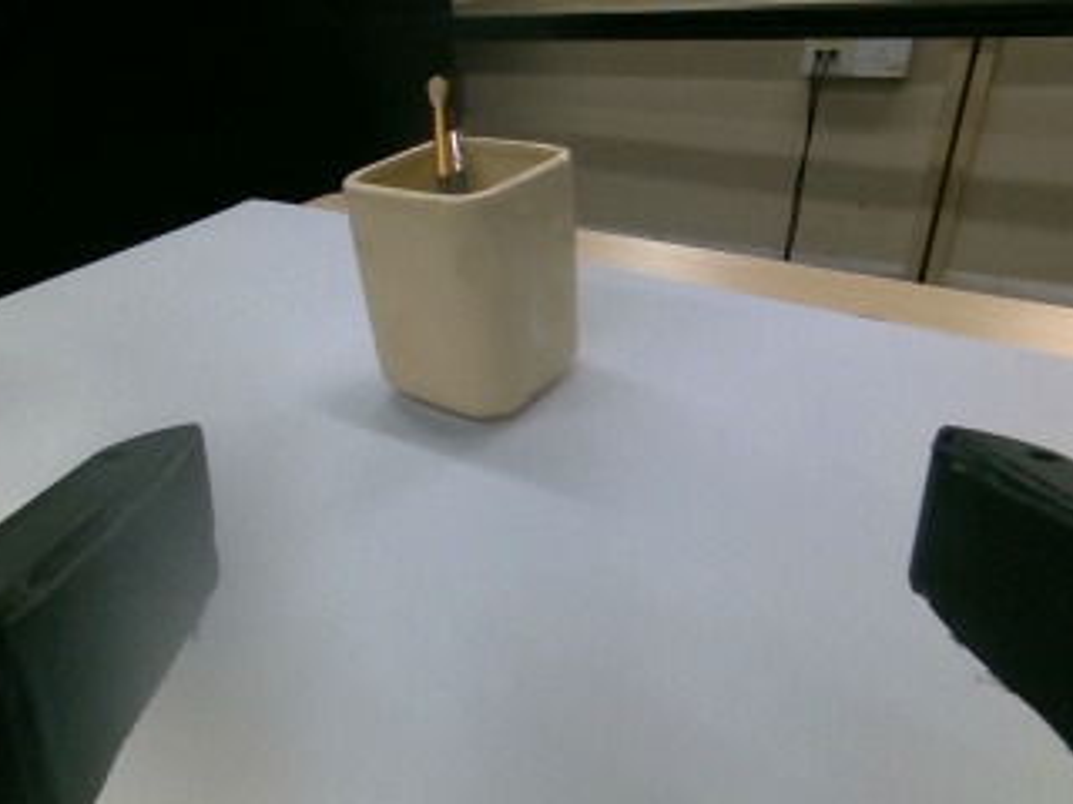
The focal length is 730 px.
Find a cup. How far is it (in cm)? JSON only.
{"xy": [464, 256], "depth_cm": 29.3}
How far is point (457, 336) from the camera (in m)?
0.316
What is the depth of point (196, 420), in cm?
37.3
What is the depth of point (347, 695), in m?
0.229
